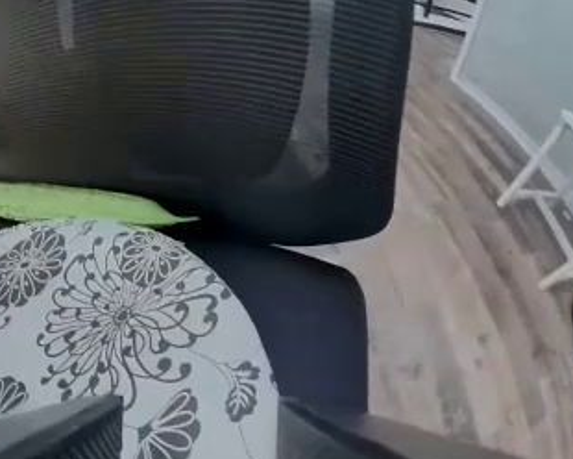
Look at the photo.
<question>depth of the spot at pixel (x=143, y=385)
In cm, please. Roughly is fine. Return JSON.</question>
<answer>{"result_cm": 15}</answer>
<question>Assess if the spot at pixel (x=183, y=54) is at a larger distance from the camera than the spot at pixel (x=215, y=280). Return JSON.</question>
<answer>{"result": false}</answer>
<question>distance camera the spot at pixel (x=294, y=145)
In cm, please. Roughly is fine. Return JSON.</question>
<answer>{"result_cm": 20}</answer>
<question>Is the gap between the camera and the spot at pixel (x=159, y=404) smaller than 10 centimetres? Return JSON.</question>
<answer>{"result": false}</answer>
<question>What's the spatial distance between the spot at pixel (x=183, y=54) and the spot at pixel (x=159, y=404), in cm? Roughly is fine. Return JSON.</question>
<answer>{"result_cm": 23}</answer>
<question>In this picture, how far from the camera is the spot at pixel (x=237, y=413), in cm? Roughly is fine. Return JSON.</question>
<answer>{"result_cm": 14}</answer>
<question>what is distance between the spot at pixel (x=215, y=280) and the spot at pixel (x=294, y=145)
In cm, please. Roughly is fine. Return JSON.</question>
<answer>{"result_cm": 12}</answer>
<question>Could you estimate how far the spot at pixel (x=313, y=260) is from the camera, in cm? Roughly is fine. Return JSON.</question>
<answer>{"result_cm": 27}</answer>
